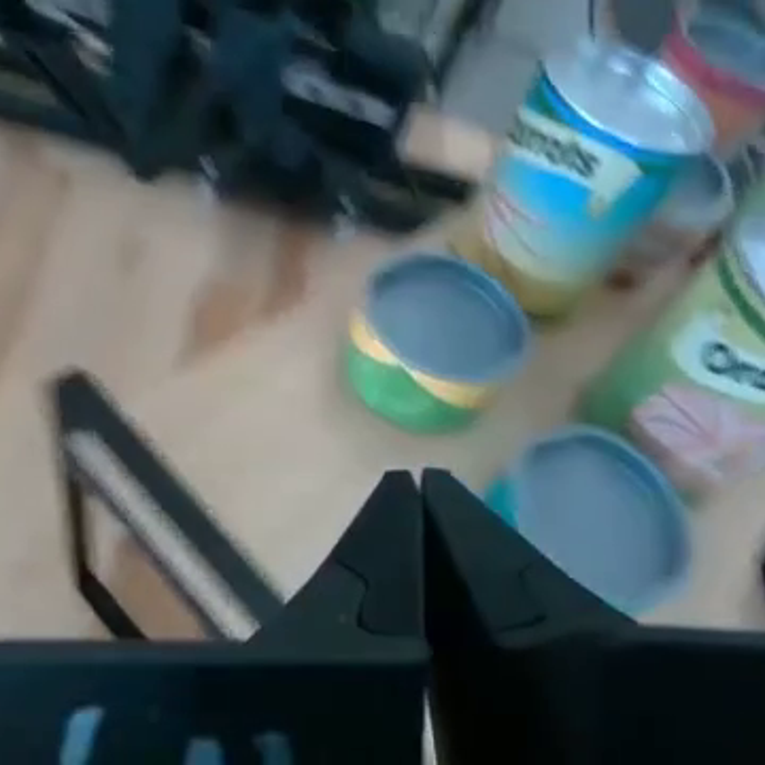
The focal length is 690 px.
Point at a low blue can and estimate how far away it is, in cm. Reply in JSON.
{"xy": [598, 511], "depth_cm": 23.6}
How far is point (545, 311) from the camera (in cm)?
28.8
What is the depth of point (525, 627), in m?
0.06
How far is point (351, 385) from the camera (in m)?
0.26
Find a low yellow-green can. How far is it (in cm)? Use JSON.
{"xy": [438, 343], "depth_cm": 23.8}
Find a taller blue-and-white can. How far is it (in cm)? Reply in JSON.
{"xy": [587, 149], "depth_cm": 23.0}
